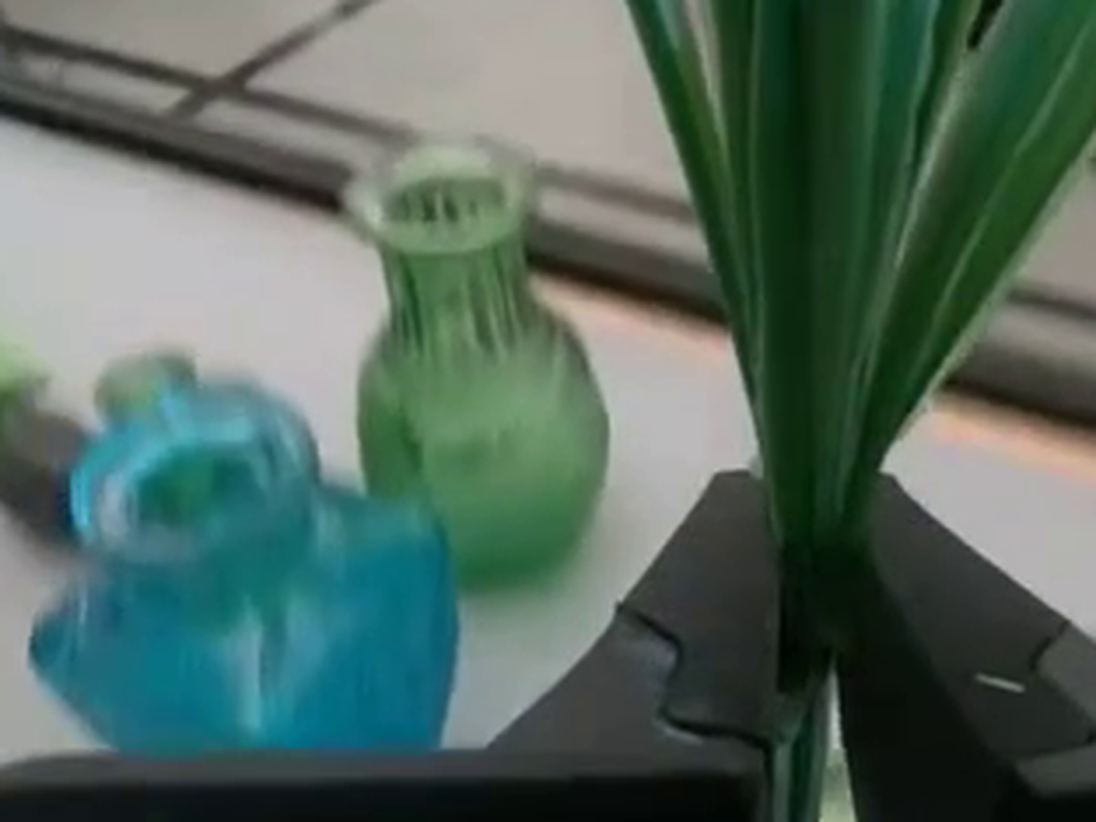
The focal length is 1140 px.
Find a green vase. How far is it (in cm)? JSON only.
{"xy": [477, 386], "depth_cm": 31.0}
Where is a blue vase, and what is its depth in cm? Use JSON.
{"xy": [253, 631], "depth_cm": 22.8}
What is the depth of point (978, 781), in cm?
6.4
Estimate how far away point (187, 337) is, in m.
0.452
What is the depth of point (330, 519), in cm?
24.6
